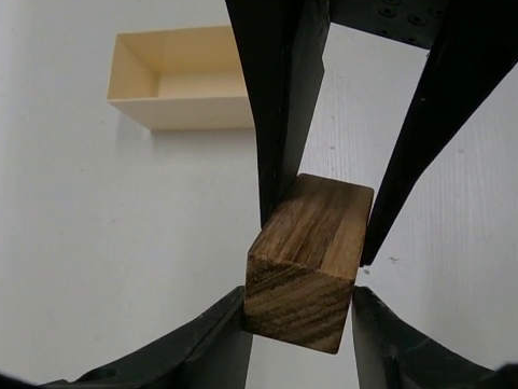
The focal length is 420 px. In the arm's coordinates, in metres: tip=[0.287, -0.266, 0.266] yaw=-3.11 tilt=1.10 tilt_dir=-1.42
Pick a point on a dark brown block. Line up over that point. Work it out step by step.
Dark brown block: at (303, 264)
Where the gripper would land: (300, 295)
Error right in the image ≈ 0.010 m
Error up in the image ≈ 0.006 m
Image right, in the arm's axes = (cos(yaw), sin(yaw)) = (cos(-3.11), sin(-3.11)) = (-1.000, -0.032)
Image up, in the arm's axes = (-sin(yaw), cos(yaw)) = (0.032, -1.000)
Move = error right × image right + error up × image up = 0.010 × (-1.000, -0.032) + 0.006 × (0.032, -1.000) = (-0.010, -0.006) m
Target = tip + move = (0.287, -0.266) + (-0.010, -0.006) = (0.277, -0.272) m
Distance to move = √((-0.010)² + (-0.006)²) = 0.012 m
Lined up before the move (within 0.02 m)? 0.012 < 0.02, so yes
